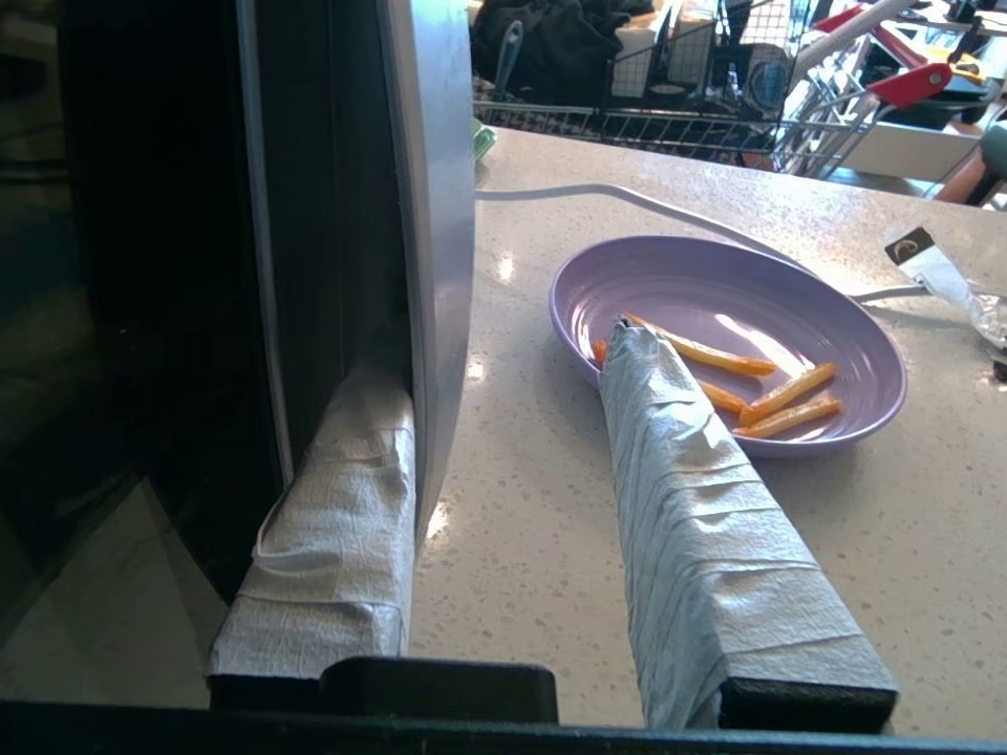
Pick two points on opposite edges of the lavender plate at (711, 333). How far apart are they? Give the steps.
True size ≈ 19.1 cm
Opposite edges: (562, 266), (894, 415)
Size in the image = √((894 − 562)² + (415 − 266)²) = 364 px
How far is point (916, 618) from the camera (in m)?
0.28
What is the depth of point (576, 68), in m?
0.99
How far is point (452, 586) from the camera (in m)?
0.29
